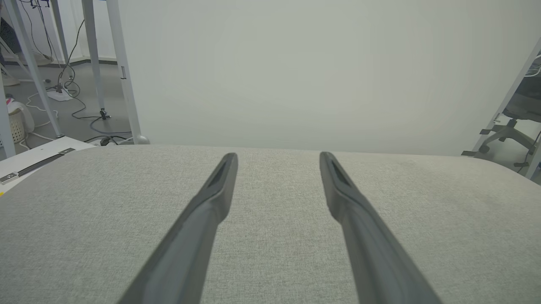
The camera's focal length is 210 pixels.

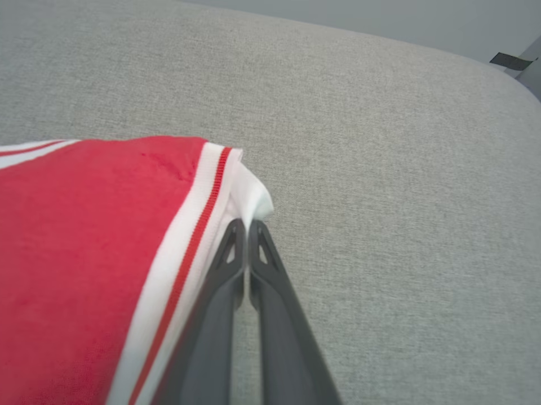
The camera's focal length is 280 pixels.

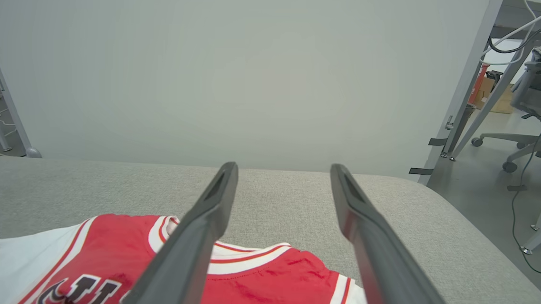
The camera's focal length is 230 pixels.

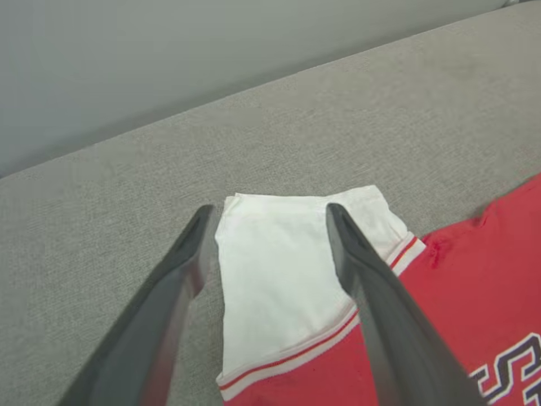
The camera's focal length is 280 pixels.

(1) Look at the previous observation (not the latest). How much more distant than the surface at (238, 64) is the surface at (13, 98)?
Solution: about 92 mm
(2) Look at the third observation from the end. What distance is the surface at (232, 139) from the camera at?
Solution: about 169 mm
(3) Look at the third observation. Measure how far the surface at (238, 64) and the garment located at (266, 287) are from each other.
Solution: about 430 mm
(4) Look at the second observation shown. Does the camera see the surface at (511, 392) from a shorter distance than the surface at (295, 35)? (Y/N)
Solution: Y
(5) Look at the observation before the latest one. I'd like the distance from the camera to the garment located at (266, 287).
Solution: about 214 mm
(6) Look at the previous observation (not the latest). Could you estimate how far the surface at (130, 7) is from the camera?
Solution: about 469 mm
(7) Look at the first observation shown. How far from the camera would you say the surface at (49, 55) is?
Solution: about 1548 mm
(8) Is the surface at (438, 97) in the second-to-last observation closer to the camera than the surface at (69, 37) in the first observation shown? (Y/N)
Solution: Y
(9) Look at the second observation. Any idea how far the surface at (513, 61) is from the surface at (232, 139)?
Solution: about 499 mm
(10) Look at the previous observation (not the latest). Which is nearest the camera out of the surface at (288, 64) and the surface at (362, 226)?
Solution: the surface at (362, 226)
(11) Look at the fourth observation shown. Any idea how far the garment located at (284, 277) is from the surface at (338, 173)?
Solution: about 94 mm
